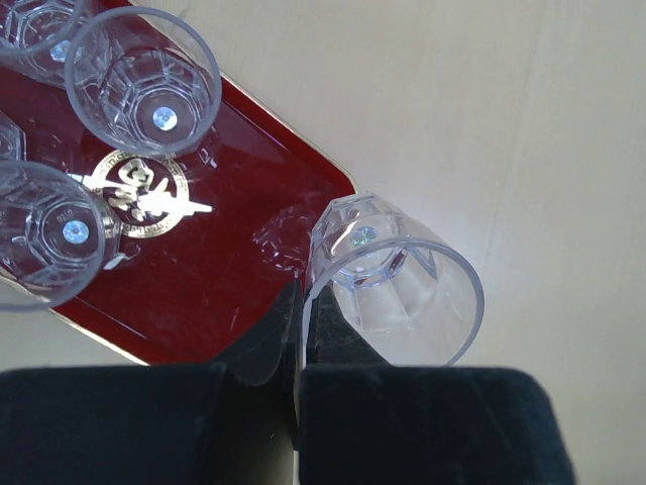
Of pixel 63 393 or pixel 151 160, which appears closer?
pixel 63 393

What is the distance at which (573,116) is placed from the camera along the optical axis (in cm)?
31.5

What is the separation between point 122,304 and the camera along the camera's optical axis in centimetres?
24.0

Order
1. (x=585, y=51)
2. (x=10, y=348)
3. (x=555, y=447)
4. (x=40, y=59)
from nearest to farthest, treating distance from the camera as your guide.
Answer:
(x=555, y=447) < (x=40, y=59) < (x=10, y=348) < (x=585, y=51)

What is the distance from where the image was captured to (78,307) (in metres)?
0.23

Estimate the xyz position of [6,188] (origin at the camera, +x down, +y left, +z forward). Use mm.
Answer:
(-32, 171, 210)

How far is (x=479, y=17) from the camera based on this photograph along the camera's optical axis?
28.8cm

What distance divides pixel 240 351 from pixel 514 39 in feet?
1.05

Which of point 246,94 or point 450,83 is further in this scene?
point 450,83

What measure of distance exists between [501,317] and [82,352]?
0.29m

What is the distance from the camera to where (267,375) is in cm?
6.7

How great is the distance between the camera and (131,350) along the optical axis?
0.24 m

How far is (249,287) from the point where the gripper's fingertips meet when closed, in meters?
0.12

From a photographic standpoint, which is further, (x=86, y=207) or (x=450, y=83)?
(x=450, y=83)

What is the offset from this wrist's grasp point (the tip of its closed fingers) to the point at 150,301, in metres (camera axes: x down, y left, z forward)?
(0.017, 0.103, 0.095)

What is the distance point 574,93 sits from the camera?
31.3cm

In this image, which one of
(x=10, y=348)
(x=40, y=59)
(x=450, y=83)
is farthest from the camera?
(x=450, y=83)

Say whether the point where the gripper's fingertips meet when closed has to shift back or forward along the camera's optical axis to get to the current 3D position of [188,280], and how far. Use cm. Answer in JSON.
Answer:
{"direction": "forward", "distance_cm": 9.9}

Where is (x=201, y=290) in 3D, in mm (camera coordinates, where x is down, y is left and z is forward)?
(27, 79, 251)

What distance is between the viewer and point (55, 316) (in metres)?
0.23

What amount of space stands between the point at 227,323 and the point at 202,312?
0.058 feet

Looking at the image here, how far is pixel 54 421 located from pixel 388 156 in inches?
10.49

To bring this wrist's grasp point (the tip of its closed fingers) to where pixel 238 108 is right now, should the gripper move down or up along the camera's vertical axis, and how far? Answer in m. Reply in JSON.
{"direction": "up", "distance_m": 0.103}

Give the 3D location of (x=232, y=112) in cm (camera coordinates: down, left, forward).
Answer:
(-8.5, 5.8, 24.7)

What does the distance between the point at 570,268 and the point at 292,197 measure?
0.783 feet

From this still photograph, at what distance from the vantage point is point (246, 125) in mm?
250

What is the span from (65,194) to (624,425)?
0.47m
